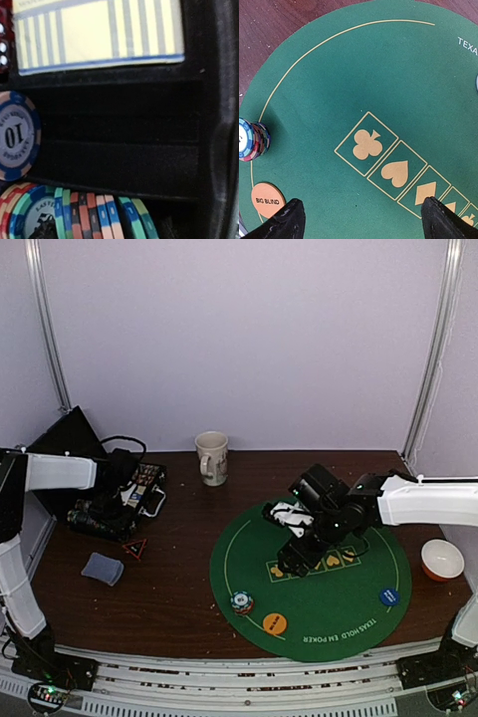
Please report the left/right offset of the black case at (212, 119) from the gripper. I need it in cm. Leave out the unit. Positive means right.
+2.8
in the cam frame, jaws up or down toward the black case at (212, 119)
up
